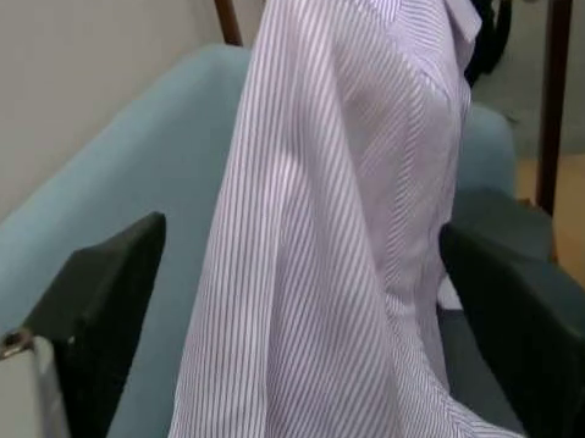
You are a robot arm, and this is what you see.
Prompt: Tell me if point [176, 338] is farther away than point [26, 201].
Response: yes

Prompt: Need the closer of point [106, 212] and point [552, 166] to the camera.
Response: point [106, 212]

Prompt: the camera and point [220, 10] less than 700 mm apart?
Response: no

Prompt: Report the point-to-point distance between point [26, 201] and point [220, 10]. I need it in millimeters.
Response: around 598 mm

